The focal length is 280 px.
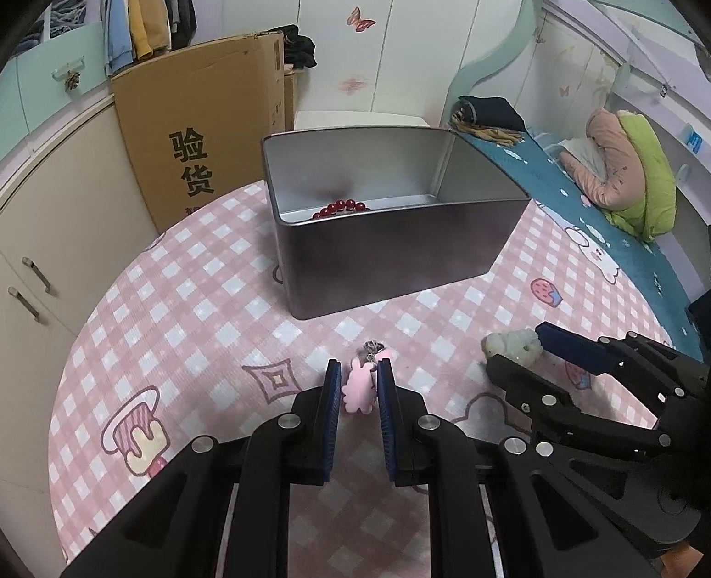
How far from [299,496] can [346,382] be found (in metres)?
0.062

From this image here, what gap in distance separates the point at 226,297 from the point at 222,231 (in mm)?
63

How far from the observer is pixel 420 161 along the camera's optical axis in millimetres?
207

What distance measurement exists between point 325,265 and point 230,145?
716mm

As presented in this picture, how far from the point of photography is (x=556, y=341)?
0.142 m

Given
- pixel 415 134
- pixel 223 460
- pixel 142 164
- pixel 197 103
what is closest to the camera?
pixel 223 460

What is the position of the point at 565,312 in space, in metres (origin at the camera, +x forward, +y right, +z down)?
(0.178, 0.165, 0.017)

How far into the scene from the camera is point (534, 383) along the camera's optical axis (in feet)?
0.361

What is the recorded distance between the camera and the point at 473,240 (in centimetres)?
15.0

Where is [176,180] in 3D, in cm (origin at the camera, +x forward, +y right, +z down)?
(68.4, -54.0, -32.8)

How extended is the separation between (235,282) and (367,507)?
0.147 meters

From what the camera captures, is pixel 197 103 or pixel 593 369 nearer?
pixel 593 369

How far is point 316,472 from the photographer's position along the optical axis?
0.061 metres

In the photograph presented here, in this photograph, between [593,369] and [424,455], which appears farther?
[593,369]

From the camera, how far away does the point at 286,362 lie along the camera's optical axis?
0.141 metres

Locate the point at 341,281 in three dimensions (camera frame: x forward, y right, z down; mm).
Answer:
(141, -7, -4)

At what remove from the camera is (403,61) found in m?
1.037

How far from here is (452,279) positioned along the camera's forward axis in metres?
0.180

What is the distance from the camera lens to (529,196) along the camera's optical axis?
140 millimetres

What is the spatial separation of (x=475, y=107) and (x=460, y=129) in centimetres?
14.8

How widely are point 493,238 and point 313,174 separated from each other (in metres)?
0.128

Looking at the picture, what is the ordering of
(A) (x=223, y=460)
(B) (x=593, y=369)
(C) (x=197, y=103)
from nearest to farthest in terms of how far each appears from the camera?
(A) (x=223, y=460)
(B) (x=593, y=369)
(C) (x=197, y=103)

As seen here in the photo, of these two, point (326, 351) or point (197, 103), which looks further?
point (197, 103)
